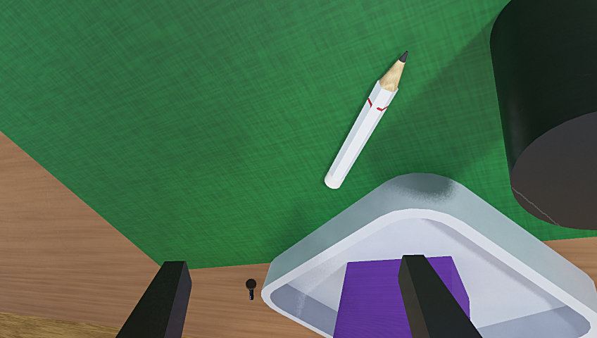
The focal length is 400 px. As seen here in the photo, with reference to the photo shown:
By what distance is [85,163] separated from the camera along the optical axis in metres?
0.292

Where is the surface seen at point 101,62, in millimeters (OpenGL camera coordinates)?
(-108, 58, -219)

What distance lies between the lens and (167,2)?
0.183m

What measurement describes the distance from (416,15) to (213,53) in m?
0.096

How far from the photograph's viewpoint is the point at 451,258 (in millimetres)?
255

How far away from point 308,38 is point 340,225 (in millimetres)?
119

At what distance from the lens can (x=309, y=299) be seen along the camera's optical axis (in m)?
0.345

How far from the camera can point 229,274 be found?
1.193 ft

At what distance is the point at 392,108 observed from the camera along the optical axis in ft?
0.633

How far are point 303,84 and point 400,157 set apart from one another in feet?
0.215

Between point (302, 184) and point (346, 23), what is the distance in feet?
0.355

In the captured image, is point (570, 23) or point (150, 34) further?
point (150, 34)

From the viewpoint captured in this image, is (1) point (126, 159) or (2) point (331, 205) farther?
(1) point (126, 159)

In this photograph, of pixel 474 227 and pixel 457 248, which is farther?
pixel 457 248

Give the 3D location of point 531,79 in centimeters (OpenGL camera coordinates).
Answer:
(6.5, 2.5, -11.1)

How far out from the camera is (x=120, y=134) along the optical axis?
0.259 m

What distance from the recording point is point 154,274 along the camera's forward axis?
405 mm
